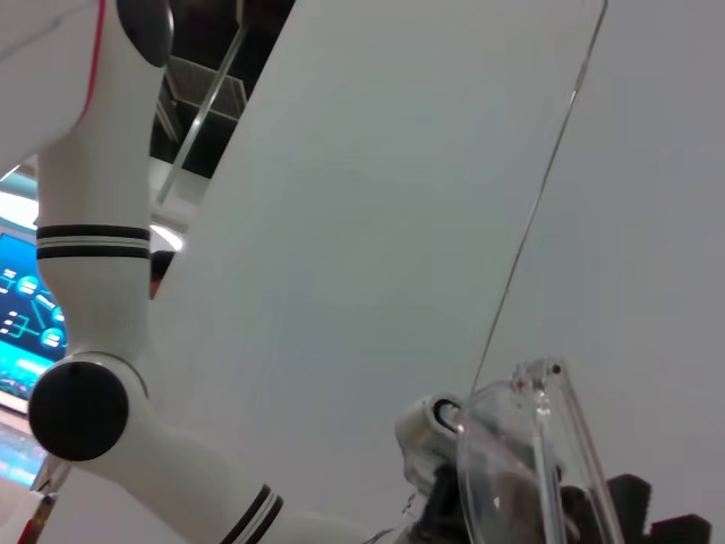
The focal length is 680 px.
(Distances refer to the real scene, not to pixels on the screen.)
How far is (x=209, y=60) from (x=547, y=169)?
3815 millimetres

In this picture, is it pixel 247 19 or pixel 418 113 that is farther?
pixel 247 19

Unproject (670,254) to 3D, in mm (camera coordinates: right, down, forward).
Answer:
(369, -25, 851)

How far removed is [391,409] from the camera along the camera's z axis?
2.609 ft

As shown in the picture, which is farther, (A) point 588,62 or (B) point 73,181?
(A) point 588,62

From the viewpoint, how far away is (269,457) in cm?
77.4

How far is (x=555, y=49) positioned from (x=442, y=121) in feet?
0.62

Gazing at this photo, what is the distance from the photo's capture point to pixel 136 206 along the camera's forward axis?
477 mm

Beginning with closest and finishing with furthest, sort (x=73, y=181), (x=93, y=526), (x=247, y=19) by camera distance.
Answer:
(x=73, y=181), (x=93, y=526), (x=247, y=19)

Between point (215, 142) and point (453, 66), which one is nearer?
point (453, 66)

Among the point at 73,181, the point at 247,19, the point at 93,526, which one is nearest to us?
the point at 73,181

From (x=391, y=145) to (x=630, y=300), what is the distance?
1.170 feet

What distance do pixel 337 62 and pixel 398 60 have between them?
83 mm

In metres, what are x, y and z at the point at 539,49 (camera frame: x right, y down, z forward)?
(0.231, -0.307, 0.942)

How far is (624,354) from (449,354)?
0.21m

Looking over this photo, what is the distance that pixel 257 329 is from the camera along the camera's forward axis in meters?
0.82

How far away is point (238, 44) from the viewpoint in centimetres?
411.8

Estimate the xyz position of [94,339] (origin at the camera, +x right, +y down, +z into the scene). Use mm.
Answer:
(-190, 45, 477)

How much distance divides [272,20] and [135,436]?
384.6 centimetres

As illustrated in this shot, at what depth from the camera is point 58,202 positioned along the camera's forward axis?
1.499 feet

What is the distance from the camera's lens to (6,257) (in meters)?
5.10

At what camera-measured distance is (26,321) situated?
497.2 cm

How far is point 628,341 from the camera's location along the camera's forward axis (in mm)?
824
